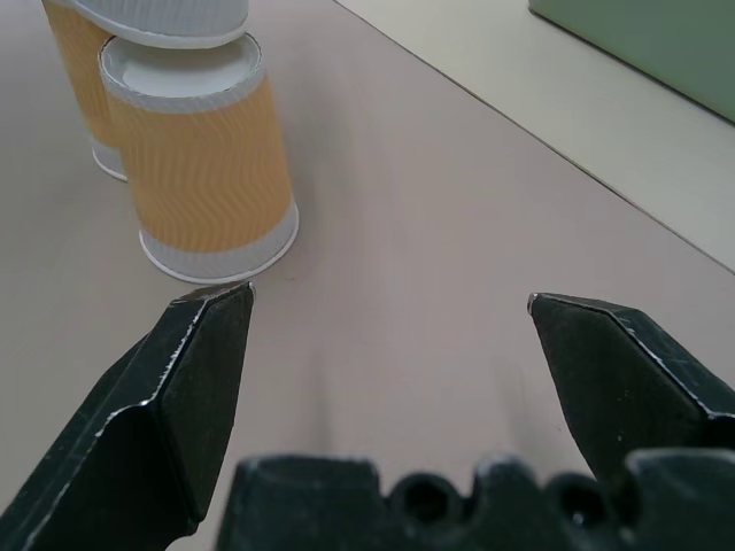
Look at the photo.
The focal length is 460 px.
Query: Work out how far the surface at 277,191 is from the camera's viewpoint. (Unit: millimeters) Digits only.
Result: 198
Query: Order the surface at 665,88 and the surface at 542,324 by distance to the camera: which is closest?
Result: surface at 542,324
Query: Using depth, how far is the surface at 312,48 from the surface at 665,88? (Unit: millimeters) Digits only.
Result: 273
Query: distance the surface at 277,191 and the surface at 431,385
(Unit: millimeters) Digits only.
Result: 105
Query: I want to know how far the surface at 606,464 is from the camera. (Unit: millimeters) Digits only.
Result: 74
